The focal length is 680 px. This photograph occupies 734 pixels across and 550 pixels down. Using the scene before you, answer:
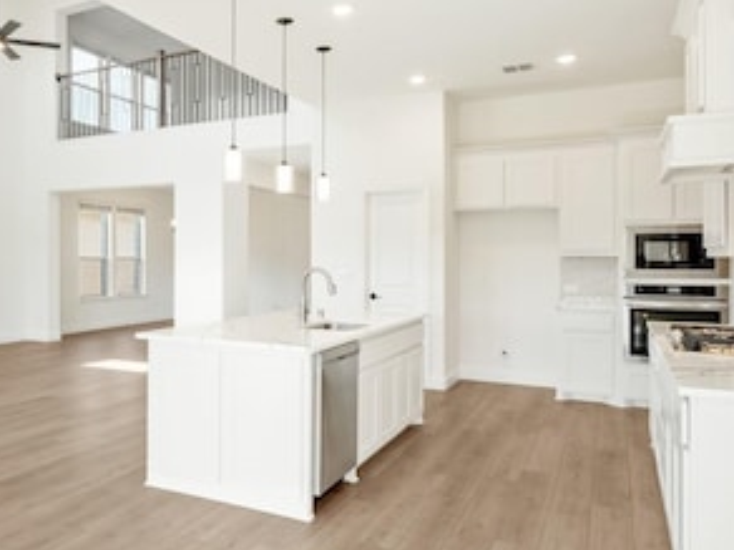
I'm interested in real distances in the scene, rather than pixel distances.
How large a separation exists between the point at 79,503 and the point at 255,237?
8895 millimetres

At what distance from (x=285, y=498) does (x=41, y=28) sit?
933 centimetres

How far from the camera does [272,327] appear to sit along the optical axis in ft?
14.4

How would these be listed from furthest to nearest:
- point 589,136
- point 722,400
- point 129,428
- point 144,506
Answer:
point 589,136
point 129,428
point 144,506
point 722,400

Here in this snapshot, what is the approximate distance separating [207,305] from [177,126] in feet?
8.48

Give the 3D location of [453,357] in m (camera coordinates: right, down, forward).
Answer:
(0.82, 0.86, 7.58)

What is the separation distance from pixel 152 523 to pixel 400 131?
4951mm

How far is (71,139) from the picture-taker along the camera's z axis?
966cm

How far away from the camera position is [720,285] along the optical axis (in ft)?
20.9

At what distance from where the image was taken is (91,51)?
36.3 ft

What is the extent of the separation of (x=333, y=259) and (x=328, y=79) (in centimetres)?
201

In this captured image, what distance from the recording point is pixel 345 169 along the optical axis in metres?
7.54

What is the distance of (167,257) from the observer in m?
13.3

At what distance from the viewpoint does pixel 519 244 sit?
771 cm

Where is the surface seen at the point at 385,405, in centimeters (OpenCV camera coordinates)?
(8, 91, 497)

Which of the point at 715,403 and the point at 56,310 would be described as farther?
the point at 56,310

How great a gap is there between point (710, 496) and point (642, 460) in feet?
8.11

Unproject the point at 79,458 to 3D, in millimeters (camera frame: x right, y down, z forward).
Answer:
(-1945, 1241, 4347)

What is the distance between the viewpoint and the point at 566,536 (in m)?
3.79

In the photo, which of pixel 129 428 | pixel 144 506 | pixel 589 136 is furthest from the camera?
pixel 589 136

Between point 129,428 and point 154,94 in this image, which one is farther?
point 154,94

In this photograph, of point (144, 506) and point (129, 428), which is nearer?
point (144, 506)

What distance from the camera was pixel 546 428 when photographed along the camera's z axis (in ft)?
19.6
